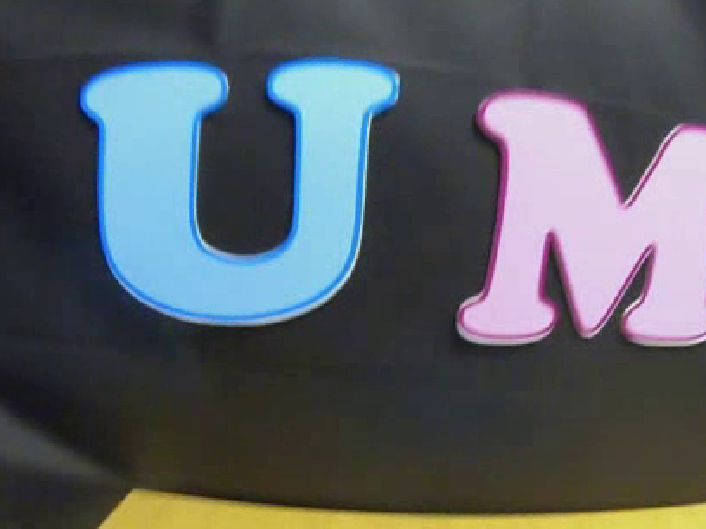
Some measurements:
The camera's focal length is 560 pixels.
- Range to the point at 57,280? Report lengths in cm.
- 59.2 centimetres
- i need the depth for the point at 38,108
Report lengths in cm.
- 53.3 centimetres
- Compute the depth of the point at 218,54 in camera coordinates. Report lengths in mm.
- 537 millimetres
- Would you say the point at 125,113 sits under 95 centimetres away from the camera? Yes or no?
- yes
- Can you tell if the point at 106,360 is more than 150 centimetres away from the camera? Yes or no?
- no
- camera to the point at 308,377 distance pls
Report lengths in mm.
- 640 millimetres
